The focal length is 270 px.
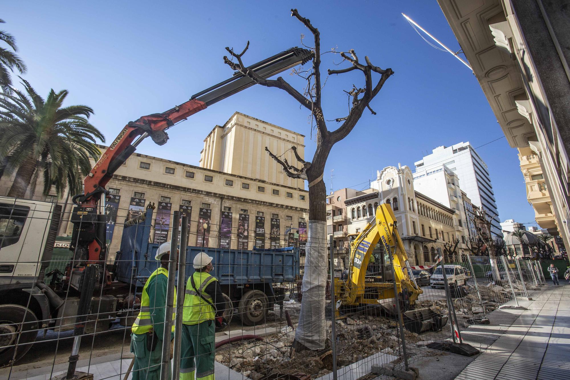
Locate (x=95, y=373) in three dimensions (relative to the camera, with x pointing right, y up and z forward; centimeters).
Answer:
(-305, -295, 433)

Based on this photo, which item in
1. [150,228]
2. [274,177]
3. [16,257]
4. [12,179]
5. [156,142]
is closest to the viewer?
[16,257]

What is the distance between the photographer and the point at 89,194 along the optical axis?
8.35 meters

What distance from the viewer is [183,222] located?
2.72 metres

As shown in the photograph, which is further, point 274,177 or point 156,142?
point 274,177

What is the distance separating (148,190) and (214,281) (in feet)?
85.5

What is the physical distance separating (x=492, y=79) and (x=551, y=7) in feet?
8.65

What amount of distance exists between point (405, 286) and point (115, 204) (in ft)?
82.1

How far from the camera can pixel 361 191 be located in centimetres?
4497

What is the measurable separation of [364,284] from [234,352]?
4.73 m

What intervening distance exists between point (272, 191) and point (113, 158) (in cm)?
2738

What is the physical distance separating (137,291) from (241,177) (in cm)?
2696

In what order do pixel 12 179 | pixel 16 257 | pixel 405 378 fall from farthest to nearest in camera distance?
pixel 12 179 → pixel 16 257 → pixel 405 378

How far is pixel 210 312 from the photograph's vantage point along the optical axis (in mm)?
3523

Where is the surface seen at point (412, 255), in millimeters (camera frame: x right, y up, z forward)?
(16399, -8446, 34500)

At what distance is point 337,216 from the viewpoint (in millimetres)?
42500

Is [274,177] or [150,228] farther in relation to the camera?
[274,177]

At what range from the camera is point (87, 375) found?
3438 millimetres

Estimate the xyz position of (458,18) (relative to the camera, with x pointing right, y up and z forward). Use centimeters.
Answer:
(265, 261, 410)

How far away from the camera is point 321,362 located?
4609 millimetres

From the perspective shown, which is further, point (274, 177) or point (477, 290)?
point (274, 177)

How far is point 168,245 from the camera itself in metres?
3.64

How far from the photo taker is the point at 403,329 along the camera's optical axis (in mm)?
4516
